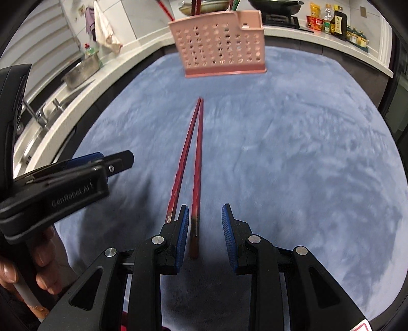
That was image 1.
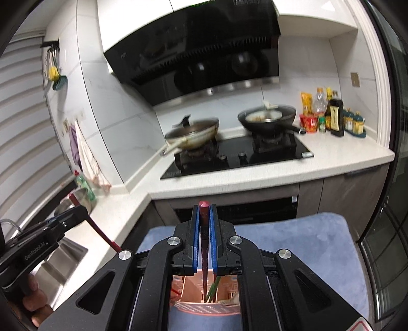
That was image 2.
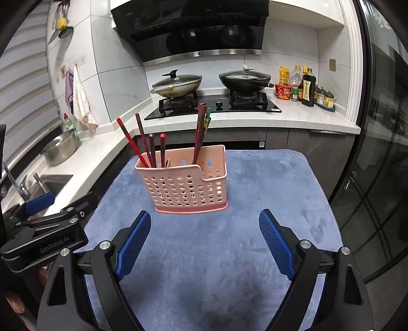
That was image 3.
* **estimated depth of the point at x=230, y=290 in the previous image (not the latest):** 26.9 centimetres
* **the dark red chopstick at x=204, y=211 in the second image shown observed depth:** 11.0 centimetres
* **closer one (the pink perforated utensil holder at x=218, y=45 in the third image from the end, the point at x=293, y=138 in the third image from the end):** The point at x=293, y=138 in the third image from the end
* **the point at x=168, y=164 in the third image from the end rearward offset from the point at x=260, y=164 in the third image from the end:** 2.8 centimetres
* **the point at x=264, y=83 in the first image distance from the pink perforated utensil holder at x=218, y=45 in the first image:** 11.7 centimetres
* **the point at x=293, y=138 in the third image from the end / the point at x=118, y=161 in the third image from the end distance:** 20.0 centimetres
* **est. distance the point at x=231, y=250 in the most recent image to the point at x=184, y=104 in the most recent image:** 87.1 centimetres
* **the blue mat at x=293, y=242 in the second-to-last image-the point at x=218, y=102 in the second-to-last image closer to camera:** The blue mat at x=293, y=242 in the second-to-last image
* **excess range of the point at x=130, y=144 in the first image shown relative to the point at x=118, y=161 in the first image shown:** 10.8 centimetres
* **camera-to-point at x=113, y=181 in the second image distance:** 75.3 centimetres
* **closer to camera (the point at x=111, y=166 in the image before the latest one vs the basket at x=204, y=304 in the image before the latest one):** The basket at x=204, y=304 in the image before the latest one
